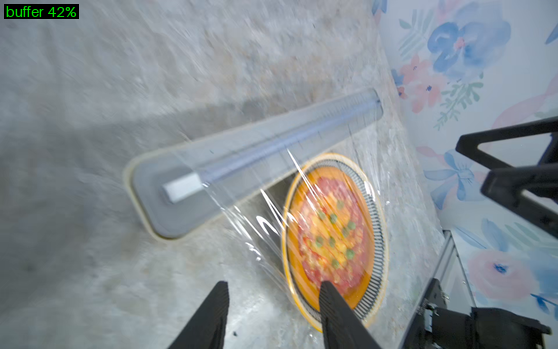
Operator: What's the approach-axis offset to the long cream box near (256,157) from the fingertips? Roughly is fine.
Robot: Around 85 mm
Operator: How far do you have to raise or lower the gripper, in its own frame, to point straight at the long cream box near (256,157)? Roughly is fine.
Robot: Up 30 mm
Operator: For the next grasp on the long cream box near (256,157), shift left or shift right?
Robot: Left
